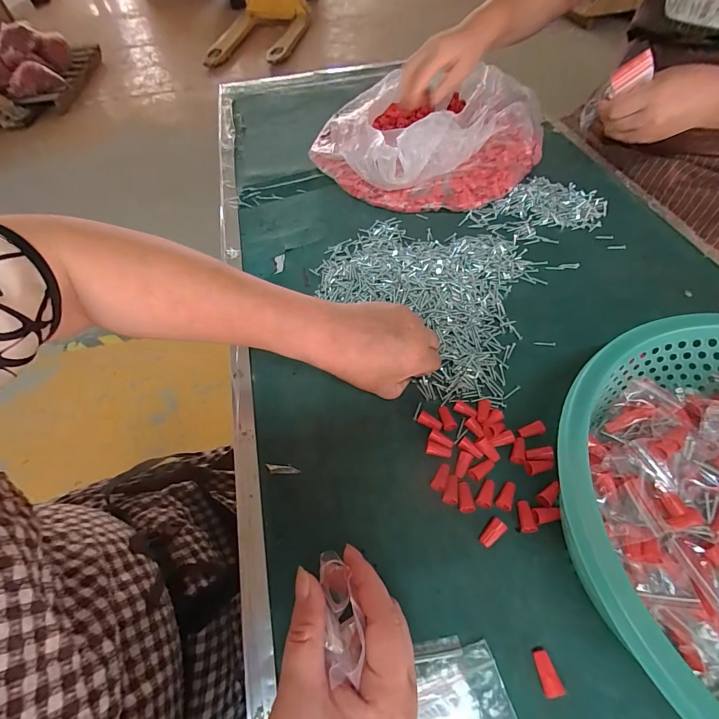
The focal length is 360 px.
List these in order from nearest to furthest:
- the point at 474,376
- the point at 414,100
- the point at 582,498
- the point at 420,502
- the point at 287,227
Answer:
the point at 582,498 < the point at 420,502 < the point at 474,376 < the point at 287,227 < the point at 414,100

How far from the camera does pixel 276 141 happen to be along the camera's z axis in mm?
676

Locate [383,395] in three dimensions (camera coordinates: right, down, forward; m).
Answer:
(0.023, 0.034, 0.346)

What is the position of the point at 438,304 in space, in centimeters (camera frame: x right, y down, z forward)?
(8.6, -6.0, 39.3)

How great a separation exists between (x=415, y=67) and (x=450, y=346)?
0.452m

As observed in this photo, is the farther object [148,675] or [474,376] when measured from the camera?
[474,376]

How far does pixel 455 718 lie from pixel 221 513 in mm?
286

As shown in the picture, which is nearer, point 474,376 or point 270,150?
point 474,376

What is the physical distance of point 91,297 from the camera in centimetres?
26.9

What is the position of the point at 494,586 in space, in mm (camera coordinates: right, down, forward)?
(100, 168, 269)

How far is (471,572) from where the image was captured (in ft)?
0.896

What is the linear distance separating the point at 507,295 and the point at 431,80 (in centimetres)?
37.7

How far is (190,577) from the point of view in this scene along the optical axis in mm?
325

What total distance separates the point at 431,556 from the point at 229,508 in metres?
0.247

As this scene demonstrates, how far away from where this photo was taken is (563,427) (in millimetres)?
239

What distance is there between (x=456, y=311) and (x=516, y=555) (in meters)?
0.235

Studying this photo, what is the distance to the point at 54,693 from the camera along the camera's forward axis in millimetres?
165

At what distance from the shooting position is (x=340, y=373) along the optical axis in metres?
0.310

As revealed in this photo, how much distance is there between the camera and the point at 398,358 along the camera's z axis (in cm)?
30.9

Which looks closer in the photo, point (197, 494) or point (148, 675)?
point (148, 675)

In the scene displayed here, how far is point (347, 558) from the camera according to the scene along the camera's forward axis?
8.74 inches

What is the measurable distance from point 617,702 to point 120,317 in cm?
43.6

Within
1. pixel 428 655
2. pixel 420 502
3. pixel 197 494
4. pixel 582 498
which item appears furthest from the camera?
pixel 197 494
